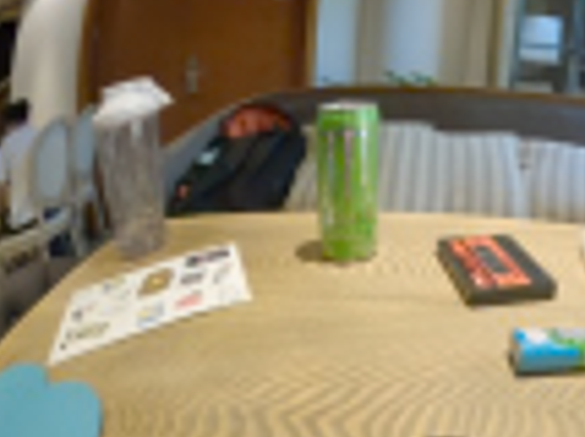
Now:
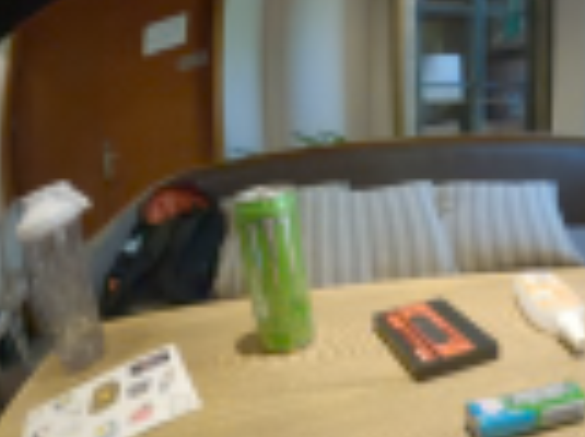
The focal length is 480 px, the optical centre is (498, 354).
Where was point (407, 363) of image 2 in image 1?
[462, 287]
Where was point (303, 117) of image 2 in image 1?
[397, 57]
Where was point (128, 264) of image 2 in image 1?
[201, 174]
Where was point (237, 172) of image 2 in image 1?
[323, 98]
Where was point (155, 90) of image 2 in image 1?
[248, 14]
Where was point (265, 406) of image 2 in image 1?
[313, 307]
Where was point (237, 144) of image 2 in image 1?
[327, 75]
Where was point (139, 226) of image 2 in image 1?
[217, 140]
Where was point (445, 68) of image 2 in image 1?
[544, 30]
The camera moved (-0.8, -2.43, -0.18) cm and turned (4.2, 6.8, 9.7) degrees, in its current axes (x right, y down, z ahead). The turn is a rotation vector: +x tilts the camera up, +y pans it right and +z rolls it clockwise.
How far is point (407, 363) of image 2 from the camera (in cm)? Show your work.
Match in image 1: (462, 287)
Lens distortion: small
Without the rotation = (462, 287) rotated by (-4.2, -6.8, -9.7) degrees = (397, 334)
Disparity in y = 334 − 363 = -29 px
Pixels from centre = 334 − 354 = -20 px
Depth = (focal length × move down − pixels from centre × move ahead) / disparity = (480 × (-2.43) − (-20) × (-0.18)) / (-29) = (-1166.4 − 3.6) / (-29) = -1170 / (-29) = 40.3 cm
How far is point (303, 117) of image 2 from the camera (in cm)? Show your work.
Match in image 1: (397, 57)
Lens distortion: too large to triangulate
Estimated depth ≈ 228.9 cm
